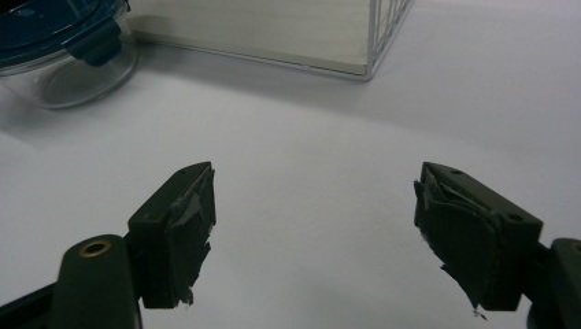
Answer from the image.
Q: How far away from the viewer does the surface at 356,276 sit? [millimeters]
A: approximately 162 mm
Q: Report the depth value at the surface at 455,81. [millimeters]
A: approximately 241 mm
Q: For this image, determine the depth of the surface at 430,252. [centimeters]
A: approximately 16 cm
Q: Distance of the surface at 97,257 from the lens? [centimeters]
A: approximately 6 cm
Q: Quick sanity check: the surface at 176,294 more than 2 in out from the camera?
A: yes
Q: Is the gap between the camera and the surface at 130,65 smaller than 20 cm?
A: no
